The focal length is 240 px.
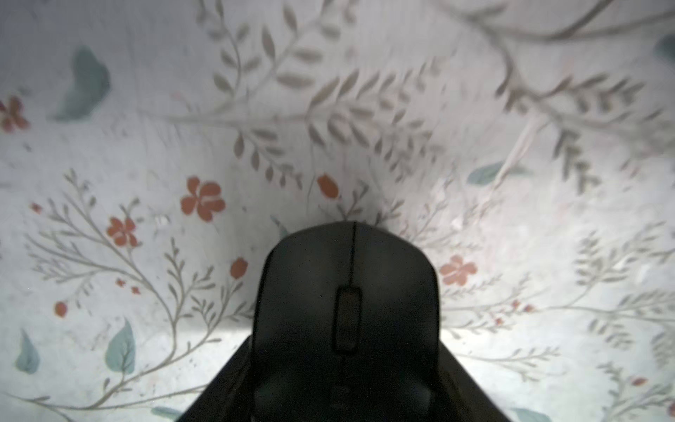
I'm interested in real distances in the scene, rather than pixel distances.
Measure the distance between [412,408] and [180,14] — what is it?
0.413 feet

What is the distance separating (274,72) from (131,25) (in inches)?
1.78

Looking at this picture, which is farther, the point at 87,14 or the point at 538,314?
the point at 538,314

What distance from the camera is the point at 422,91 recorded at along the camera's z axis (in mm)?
78

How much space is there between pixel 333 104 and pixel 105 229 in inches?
3.88

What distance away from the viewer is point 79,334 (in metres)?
0.106

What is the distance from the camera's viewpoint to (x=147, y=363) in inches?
4.37

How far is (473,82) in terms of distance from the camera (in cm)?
7.7

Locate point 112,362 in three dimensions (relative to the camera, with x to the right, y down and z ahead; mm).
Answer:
(-106, 67, 111)

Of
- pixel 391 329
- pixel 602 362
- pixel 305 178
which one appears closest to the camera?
pixel 391 329

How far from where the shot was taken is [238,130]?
82 millimetres

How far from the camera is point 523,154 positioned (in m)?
0.083

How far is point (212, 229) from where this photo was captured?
0.301 ft

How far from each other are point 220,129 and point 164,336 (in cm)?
9.1

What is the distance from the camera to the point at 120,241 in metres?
0.094

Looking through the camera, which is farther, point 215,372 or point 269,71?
point 215,372

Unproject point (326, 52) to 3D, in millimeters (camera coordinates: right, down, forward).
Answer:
(-3, -47, 75)
